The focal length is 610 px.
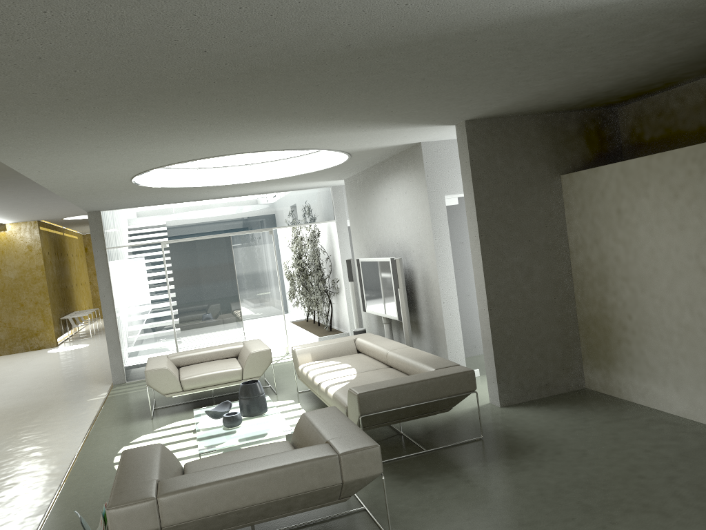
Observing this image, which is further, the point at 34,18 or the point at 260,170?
the point at 260,170

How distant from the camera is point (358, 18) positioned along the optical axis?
2666 millimetres

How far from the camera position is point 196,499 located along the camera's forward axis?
3.19 metres

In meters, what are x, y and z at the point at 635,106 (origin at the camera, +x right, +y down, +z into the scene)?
(2.72, -1.53, 5.89)

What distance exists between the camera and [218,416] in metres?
5.84

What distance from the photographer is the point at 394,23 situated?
2.79 metres

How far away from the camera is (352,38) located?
2.93 m

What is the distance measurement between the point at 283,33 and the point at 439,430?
3.75m

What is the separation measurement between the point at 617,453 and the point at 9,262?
608 inches

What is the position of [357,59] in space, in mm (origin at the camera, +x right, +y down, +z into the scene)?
(24, -1100, 3267)

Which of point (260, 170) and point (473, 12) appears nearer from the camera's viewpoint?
point (473, 12)

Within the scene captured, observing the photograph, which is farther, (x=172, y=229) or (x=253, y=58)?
(x=172, y=229)

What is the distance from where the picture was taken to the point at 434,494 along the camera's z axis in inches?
160

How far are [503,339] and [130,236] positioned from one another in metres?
6.30

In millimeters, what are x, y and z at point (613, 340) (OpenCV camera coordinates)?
(2356, 684, 5536)

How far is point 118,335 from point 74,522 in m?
5.45

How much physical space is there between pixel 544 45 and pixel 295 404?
4739 mm

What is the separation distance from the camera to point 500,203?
5.75 meters

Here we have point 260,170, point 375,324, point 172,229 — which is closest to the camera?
point 260,170

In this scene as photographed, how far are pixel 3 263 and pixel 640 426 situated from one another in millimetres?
15428

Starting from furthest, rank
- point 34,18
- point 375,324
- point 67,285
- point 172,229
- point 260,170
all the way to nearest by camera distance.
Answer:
point 67,285 → point 172,229 → point 375,324 → point 260,170 → point 34,18

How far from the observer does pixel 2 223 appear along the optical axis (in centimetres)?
1541

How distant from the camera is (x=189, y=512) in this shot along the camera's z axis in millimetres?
3179
